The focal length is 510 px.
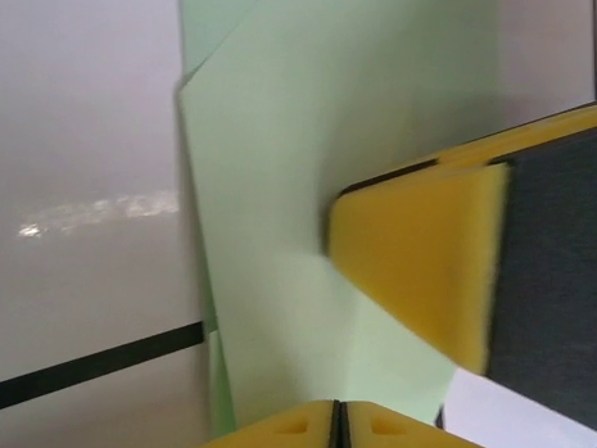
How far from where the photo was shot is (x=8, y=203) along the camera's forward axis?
0.246 ft

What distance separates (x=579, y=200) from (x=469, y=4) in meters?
0.084

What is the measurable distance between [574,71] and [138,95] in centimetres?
15.0

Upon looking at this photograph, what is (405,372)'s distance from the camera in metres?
0.125

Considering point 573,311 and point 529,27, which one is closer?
point 573,311

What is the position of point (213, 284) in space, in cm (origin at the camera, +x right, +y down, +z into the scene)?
(-1.5, 1.1, 9.4)

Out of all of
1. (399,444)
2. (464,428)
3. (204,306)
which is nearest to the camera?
(399,444)

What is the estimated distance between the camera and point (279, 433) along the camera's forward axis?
0.077 m

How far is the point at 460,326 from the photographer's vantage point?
80 millimetres

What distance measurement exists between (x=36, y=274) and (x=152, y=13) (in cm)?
4.5

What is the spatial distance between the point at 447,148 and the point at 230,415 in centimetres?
8.4

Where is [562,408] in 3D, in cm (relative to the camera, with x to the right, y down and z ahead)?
(4.3, 3.0, 7.8)

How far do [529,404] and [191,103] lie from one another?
14.4 cm

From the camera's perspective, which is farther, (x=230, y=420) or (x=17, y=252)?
(x=230, y=420)

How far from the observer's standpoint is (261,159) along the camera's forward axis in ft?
0.324

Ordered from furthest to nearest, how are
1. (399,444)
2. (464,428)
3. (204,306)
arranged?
(464,428) → (204,306) → (399,444)

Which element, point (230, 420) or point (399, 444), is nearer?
point (399, 444)

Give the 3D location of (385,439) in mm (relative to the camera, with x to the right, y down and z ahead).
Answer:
(13, 32, 73)

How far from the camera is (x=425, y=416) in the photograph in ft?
0.427

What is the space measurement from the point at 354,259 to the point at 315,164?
0.86 inches

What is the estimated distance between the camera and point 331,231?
10.4 centimetres

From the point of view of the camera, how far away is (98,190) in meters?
0.082

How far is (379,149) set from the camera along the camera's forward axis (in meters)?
0.117
